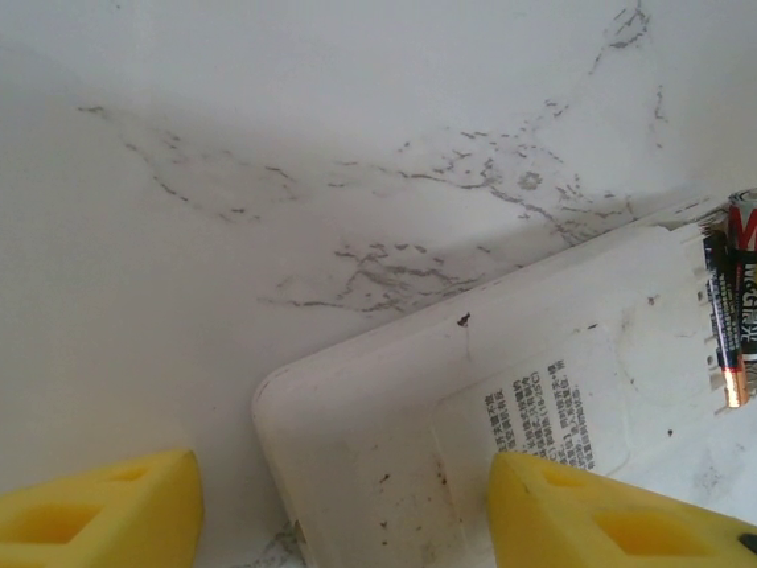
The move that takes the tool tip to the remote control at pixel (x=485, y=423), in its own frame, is 2.5cm right, 1.1cm up and 0.2cm forward.
